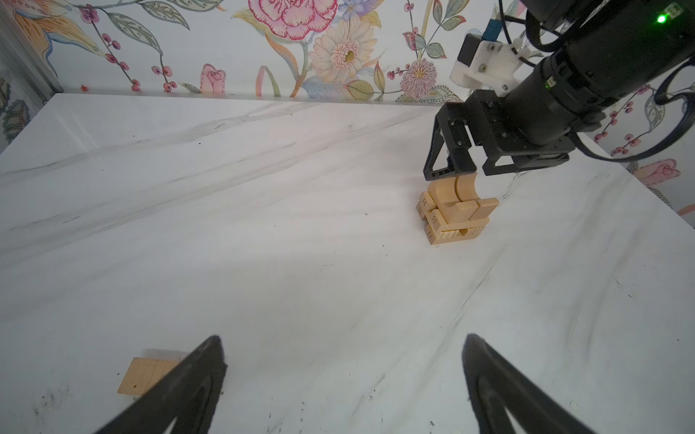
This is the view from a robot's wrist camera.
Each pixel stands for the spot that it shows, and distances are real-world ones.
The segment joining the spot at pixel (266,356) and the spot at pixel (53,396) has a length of 170 mm.
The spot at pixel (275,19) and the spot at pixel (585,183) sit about 665 mm from each other.
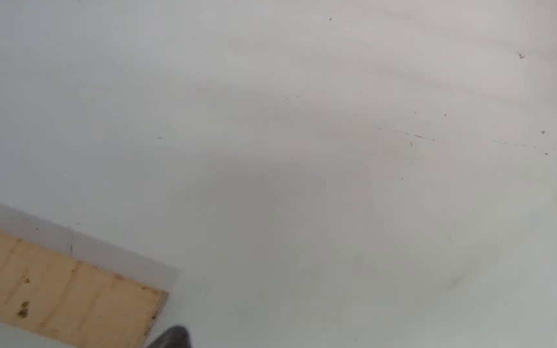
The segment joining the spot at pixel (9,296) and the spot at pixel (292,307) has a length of 101 mm.
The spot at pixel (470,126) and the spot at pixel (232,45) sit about 142 mm from each other.
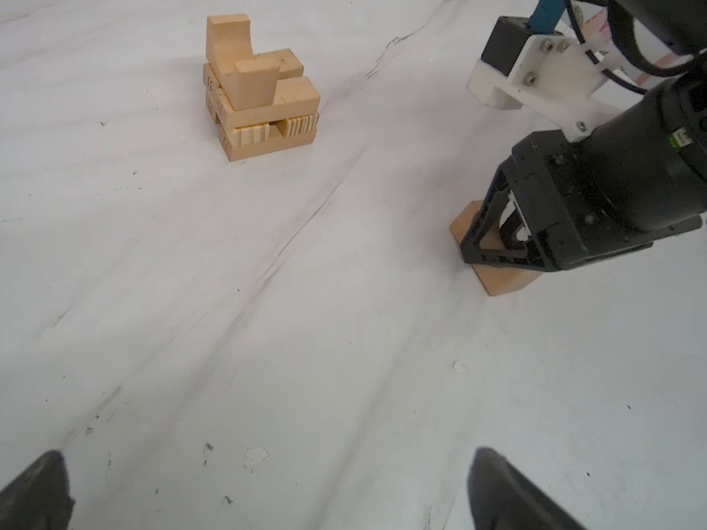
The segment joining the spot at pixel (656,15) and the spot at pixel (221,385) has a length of 242 mm.
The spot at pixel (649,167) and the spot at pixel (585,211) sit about 30 mm from each other.
